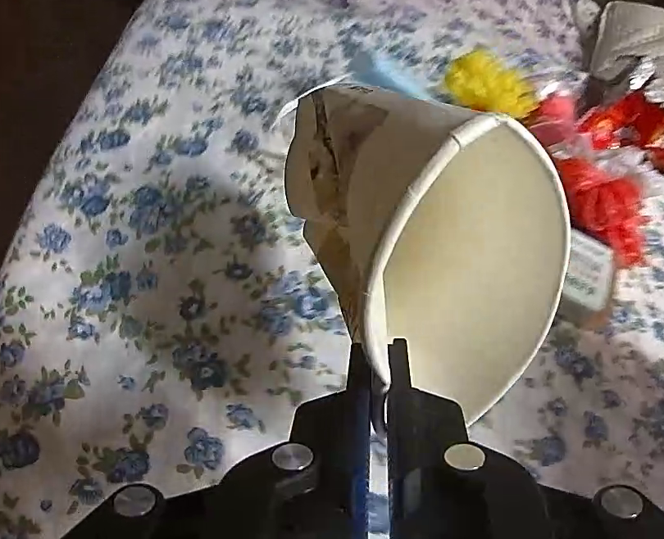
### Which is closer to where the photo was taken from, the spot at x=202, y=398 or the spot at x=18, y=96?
spot at x=202, y=398

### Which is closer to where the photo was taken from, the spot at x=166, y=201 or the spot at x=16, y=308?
spot at x=16, y=308

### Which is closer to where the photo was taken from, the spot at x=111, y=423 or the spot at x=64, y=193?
spot at x=111, y=423

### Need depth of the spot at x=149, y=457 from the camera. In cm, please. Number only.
16.1

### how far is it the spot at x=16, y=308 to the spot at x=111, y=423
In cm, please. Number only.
6.4

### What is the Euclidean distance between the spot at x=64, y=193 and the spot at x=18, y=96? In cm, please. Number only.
99.2

